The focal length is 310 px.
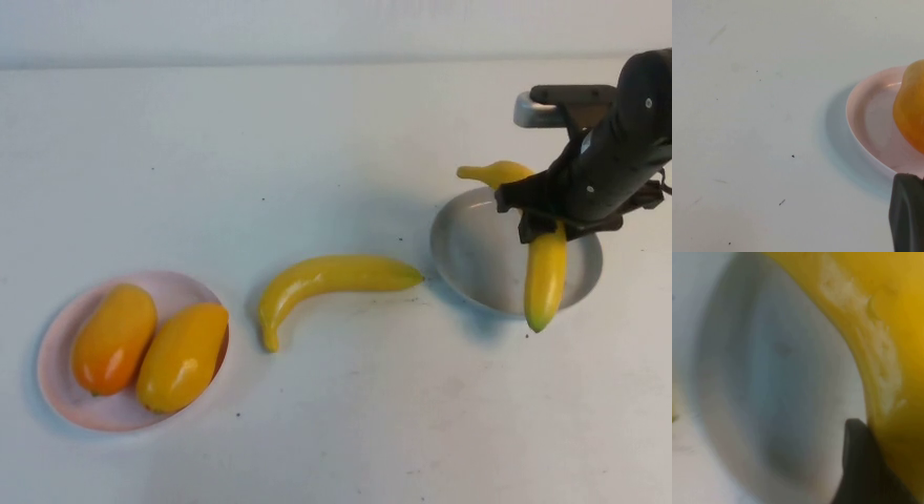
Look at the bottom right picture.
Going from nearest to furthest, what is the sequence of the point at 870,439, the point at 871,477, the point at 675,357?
the point at 871,477, the point at 870,439, the point at 675,357

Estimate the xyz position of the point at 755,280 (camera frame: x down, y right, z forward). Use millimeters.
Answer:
(-62, -27, 203)

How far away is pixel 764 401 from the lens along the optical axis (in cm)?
21.3

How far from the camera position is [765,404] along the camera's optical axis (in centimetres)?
21.4

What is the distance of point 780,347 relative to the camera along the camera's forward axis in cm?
21.1

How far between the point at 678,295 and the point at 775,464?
0.426ft

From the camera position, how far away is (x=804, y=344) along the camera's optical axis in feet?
0.69

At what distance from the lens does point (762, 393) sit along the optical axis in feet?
0.70

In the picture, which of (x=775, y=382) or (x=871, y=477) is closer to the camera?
(x=871, y=477)

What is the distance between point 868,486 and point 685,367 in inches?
6.47

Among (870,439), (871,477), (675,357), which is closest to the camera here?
(871,477)

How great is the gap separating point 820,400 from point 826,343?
39 mm

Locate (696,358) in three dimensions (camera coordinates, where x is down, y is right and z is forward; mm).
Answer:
(-13, -67, 207)

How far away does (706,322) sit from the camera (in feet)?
0.67

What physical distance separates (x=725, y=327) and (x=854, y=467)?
0.487ft

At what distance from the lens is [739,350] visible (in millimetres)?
208

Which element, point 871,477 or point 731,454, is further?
point 731,454

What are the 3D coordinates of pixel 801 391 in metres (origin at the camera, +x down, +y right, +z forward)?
(0.009, 0.003, 0.213)

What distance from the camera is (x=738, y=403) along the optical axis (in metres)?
0.21

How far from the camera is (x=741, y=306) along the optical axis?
8.06 inches

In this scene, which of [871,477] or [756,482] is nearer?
[871,477]

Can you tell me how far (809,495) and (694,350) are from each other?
0.13m
